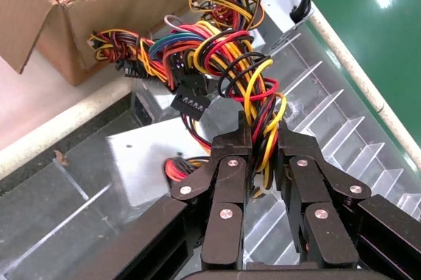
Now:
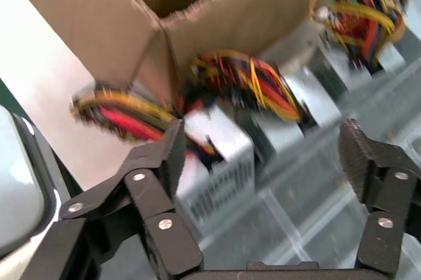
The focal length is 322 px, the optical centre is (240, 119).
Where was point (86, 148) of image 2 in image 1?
out of view
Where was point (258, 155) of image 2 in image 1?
[150, 113]
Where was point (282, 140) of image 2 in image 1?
[167, 101]
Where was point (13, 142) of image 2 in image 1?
out of view
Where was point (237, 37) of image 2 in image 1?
[131, 15]
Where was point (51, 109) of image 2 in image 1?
out of view
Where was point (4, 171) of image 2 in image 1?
out of view
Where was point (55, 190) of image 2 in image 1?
out of view
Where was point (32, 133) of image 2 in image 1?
out of view
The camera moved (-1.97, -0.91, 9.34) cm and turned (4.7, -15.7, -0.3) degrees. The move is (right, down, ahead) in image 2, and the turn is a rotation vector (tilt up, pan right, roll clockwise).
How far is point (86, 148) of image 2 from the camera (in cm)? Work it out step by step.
Same point in image 1: out of view, so can't triangulate
Estimated depth ≈ 51.1 cm
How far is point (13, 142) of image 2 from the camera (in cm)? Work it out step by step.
Same point in image 1: out of view, so can't triangulate
Estimated depth ≈ 90.7 cm
